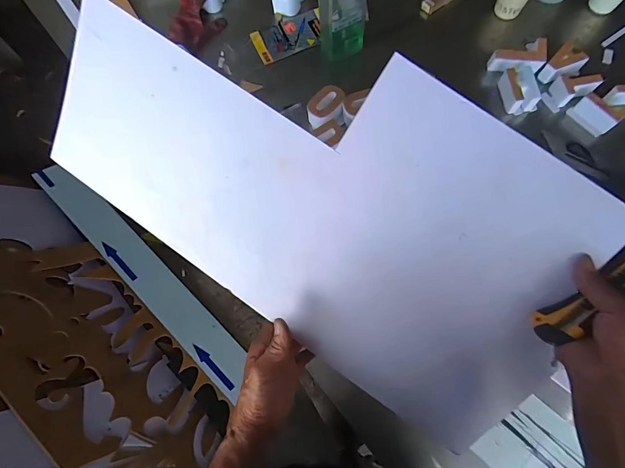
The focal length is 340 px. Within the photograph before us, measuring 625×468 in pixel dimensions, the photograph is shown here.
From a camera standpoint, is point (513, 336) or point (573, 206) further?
point (513, 336)

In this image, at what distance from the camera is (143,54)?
394mm

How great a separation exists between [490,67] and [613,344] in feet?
2.25

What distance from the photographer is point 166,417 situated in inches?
45.49

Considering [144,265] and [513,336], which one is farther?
[144,265]

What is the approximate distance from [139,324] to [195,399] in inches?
14.43

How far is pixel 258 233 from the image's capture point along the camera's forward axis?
1.380 ft

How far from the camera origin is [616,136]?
0.74 m

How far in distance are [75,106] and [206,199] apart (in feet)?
0.65

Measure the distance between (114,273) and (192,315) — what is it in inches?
15.45

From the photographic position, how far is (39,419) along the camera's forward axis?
2.898 feet

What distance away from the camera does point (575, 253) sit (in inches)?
12.82

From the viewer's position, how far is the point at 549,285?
349 millimetres

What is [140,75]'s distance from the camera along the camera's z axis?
0.40m

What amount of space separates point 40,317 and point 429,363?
123.4 cm

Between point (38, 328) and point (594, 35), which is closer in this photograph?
point (594, 35)

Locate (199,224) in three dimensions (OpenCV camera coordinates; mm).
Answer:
(-140, -11, 436)

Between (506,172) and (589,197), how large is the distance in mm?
75

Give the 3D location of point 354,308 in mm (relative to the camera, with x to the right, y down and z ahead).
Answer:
(53, 93, 416)

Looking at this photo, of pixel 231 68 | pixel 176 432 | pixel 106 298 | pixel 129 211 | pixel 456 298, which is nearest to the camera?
pixel 456 298

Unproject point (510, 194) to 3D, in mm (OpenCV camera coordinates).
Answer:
(202, -40, 337)

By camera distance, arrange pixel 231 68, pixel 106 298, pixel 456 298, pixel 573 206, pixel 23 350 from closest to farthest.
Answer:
1. pixel 573 206
2. pixel 456 298
3. pixel 231 68
4. pixel 23 350
5. pixel 106 298

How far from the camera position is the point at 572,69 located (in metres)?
0.72
